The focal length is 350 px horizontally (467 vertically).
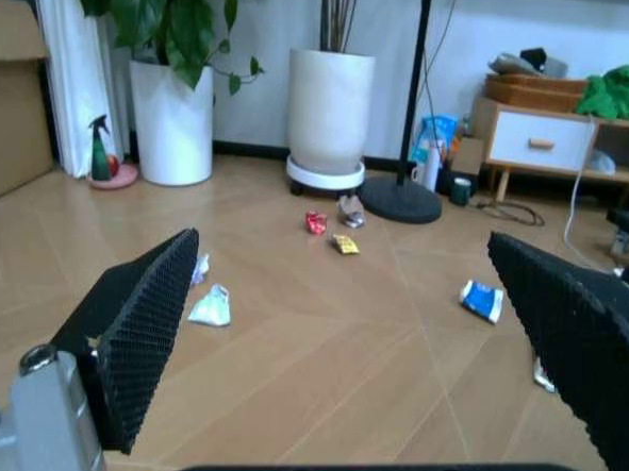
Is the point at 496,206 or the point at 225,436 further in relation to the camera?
the point at 496,206

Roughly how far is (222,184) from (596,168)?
1.918 m

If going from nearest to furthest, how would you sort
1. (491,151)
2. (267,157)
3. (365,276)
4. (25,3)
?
(365,276) < (25,3) < (491,151) < (267,157)

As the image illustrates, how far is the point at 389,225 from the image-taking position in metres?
1.513

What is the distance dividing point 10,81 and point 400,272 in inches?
64.26

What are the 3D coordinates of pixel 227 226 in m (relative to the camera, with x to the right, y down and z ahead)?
(-0.343, -0.025, 1.349)

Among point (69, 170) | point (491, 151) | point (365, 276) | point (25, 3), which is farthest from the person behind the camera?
point (491, 151)

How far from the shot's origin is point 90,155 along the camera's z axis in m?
1.570

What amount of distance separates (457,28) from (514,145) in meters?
0.583

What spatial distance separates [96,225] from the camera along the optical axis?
1.248m

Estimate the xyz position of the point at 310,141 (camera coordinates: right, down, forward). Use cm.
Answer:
(-1.8, -31.9, 156.5)

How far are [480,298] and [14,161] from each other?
183.5 cm

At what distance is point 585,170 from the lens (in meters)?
1.783

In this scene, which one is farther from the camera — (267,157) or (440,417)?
(267,157)

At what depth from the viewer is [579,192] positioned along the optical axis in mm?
2108

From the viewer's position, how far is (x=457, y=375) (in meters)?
0.862

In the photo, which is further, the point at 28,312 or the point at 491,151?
the point at 491,151

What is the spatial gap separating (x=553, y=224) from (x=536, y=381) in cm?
109.4

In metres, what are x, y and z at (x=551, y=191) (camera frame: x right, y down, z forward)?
(1.458, -0.201, 2.119)

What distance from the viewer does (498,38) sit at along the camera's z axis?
1.912 m

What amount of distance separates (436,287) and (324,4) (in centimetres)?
109.6

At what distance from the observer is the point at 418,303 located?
1.088m

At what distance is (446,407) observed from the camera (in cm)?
78.5
